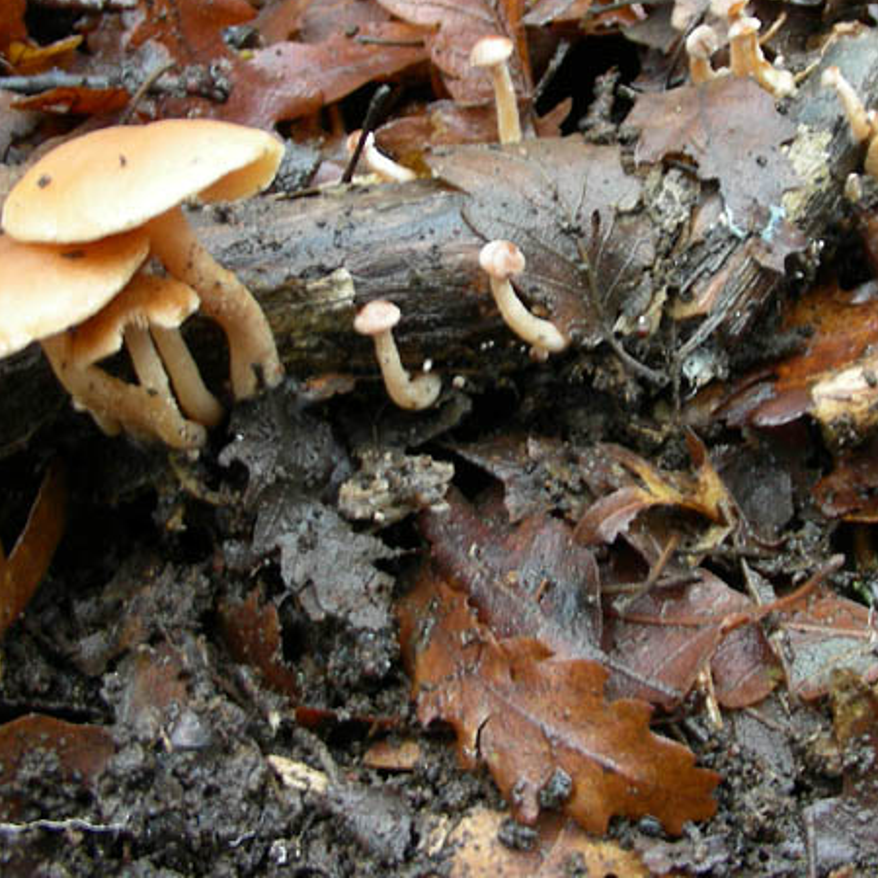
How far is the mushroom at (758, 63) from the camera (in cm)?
43.5
